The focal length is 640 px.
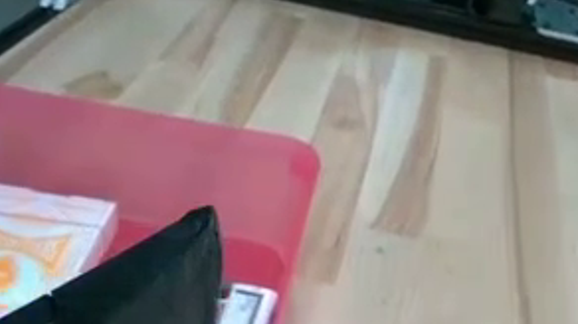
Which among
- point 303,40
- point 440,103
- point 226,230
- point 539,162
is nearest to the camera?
point 226,230

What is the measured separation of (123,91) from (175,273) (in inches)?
15.39

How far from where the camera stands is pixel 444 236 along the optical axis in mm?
371

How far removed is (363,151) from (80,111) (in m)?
0.182

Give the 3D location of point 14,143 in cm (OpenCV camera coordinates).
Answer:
(-13.7, -1.0, 34.7)

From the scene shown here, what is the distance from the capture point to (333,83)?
495mm

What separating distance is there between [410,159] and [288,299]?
148mm

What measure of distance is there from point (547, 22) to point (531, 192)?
0.771ft

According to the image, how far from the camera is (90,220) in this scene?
1.082 ft

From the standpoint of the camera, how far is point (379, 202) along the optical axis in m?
0.390

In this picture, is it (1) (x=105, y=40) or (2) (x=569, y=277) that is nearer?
(2) (x=569, y=277)

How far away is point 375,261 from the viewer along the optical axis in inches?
13.81

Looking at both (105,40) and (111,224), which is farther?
(105,40)

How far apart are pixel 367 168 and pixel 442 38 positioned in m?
0.220

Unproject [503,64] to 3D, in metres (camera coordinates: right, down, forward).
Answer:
(0.190, -0.086, 0.549)

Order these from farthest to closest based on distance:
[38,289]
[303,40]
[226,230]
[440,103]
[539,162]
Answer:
[303,40] > [440,103] > [539,162] > [226,230] > [38,289]

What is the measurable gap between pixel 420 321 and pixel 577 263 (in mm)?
110

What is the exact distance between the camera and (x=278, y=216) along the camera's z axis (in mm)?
339

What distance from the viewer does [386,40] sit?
56.2 centimetres

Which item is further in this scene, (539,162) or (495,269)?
(539,162)

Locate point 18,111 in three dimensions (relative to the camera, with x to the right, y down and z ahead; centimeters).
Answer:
(-13.2, -2.5, 33.8)

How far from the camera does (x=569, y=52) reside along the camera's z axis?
1.834 feet

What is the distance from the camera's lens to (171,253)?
9.0cm
